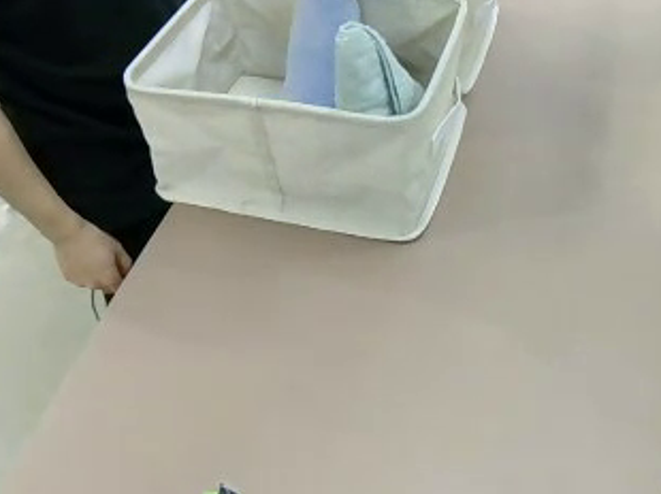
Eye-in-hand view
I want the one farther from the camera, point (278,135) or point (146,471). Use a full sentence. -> Of the two, point (278,135) and point (146,471), the farther is point (278,135).
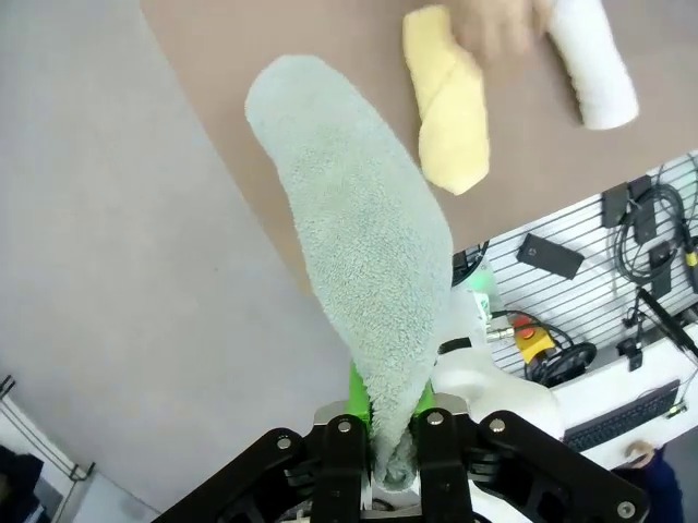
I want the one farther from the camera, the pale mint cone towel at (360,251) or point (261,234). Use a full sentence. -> Of the two, the pale mint cone towel at (360,251) and point (261,234), the farther is point (261,234).
